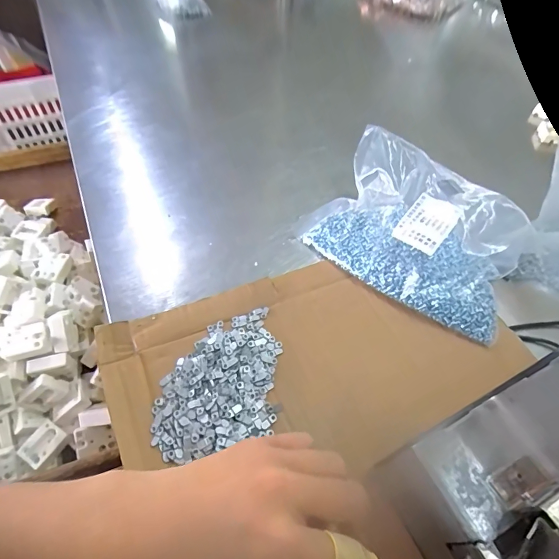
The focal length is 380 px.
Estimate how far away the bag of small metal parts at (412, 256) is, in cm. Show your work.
Endpoints: (299, 223), (493, 332)
Actual size ~ 20.6 cm
Size in the image = sqrt((493 - 299)**2 + (332 - 223)**2) = 223 px
Distance = focal length * actual size / size in the image = 380 * 20.6 / 223 = 35.1 cm
